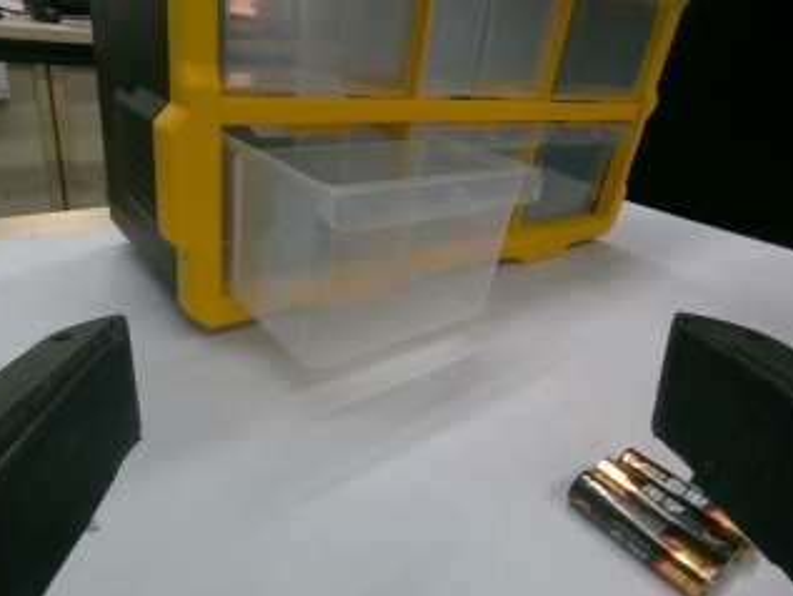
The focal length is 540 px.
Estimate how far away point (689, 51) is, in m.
0.854
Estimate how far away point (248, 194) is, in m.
0.235
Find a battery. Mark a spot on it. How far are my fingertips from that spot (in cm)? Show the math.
Where the fingertips would meet: at (386, 336), depth ≈ 11.4 cm
Battery: at (654, 542), depth ≈ 18.5 cm
Ahead = object depth − fingertip depth = 18.5 − 11.4 = 7.1 cm
Right of the fingertips ≈ 9.8 cm
Down from the fingertips ≈ 7.5 cm
Distance = √(ahead² + right² + down²) = √(7.1² + 9.8² + 7.5²) = 14.2 cm
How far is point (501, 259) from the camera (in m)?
0.425
